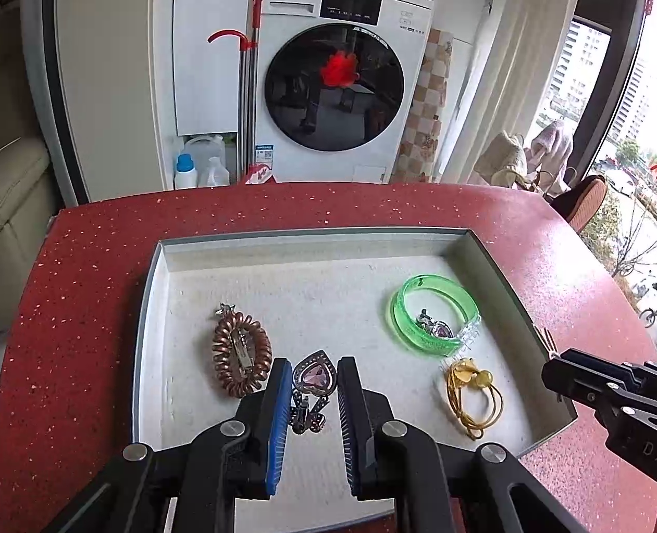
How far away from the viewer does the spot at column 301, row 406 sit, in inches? I'd estimate 4.7 inches.
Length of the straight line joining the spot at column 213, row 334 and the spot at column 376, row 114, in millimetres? That's roughly 1125 millimetres.
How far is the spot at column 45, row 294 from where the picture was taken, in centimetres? It's roughly 21.4 centimetres from the lens.
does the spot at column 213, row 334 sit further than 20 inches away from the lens Nope
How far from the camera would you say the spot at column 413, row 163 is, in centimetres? I'd estimate 136.1 centimetres.
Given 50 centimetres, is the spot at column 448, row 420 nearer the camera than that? Yep
